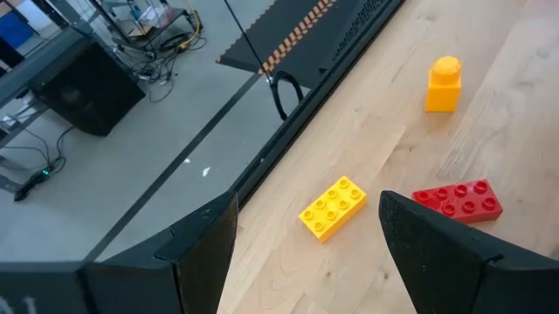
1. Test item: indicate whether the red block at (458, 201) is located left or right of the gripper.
My answer: right.
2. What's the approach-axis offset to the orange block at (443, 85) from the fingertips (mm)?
Estimated 207 mm.
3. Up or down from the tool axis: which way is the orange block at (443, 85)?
It's up.
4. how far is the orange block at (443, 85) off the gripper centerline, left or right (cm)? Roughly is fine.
Estimate: 16 cm right.
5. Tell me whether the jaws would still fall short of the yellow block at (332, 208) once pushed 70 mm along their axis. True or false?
True
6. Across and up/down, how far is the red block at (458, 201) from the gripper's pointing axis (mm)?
Move the gripper 145 mm right and 63 mm down.
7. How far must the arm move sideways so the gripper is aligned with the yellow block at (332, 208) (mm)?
Probably 39 mm right.
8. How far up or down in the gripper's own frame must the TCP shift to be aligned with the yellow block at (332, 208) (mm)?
The gripper should go 85 mm down.
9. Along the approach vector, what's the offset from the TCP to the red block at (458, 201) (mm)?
That'd be 123 mm.
